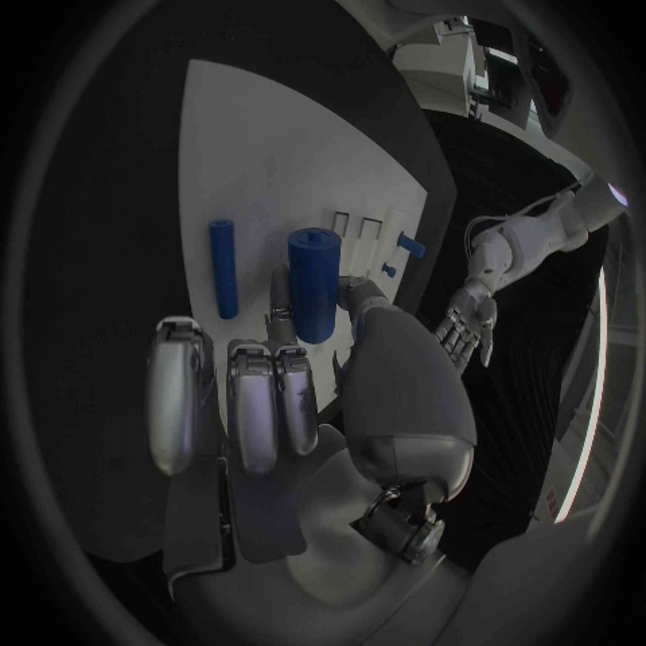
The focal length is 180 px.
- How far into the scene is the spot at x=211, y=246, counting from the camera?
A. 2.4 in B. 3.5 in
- B
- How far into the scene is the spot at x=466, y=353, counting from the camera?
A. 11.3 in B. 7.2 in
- A
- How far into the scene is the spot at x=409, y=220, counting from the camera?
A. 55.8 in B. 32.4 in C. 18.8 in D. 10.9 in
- D
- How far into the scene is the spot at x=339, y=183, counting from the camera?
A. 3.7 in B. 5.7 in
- B
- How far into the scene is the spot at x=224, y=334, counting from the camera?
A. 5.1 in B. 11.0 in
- A
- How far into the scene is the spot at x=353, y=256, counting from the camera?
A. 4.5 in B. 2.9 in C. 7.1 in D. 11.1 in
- C
